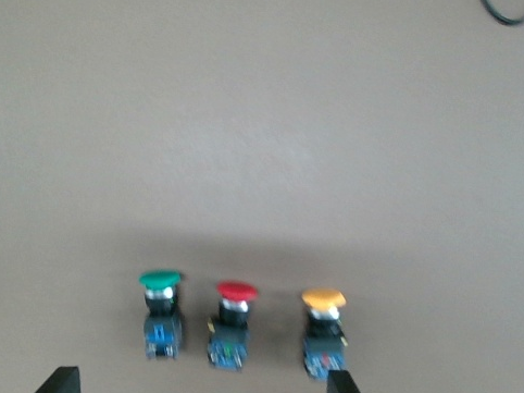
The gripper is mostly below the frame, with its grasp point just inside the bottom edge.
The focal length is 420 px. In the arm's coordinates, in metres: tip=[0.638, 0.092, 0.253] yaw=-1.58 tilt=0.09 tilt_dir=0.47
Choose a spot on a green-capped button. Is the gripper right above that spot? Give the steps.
Green-capped button: at (157, 280)
Where the gripper would land: (232, 277)
Offset right in the image ~ -0.069 m
Offset up in the image ~ 0.003 m
Image right, in the arm's axes = (cos(yaw), sin(yaw)) = (cos(-1.58), sin(-1.58)) = (-0.009, -1.000)
Image up, in the arm's axes = (-sin(yaw), cos(yaw)) = (1.000, -0.009)
Move = offset right * image right + offset up * image up = -0.069 * (-0.009, -1.000) + 0.003 * (1.000, -0.009) = (0.004, 0.069) m
Target = tip + move = (0.638, 0.092) + (0.004, 0.069) = (0.642, 0.161) m
Length of the move = sqrt(0.004**2 + 0.069**2) = 0.069 m
Lined up (within 0.02 m)? 0.069 >= 0.02, so no
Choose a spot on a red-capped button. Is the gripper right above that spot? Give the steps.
Red-capped button: at (236, 291)
Where the gripper would land: (232, 277)
Offset right in the image ~ 0.004 m
Offset up in the image ~ -0.010 m
Image right, in the arm's axes = (cos(yaw), sin(yaw)) = (cos(-1.58), sin(-1.58)) = (-0.009, -1.000)
Image up, in the arm's axes = (-sin(yaw), cos(yaw)) = (1.000, -0.009)
Move = offset right * image right + offset up * image up = 0.004 * (-0.009, -1.000) + (-0.010) * (1.000, -0.009) = (-0.010, -0.004) m
Target = tip + move = (0.638, 0.092) + (-0.010, -0.004) = (0.628, 0.088) m
Length of the move = sqrt((-0.010)**2 + (-0.004)**2) = 0.011 m
Lined up (within 0.02 m)? 0.011 < 0.02, so yes
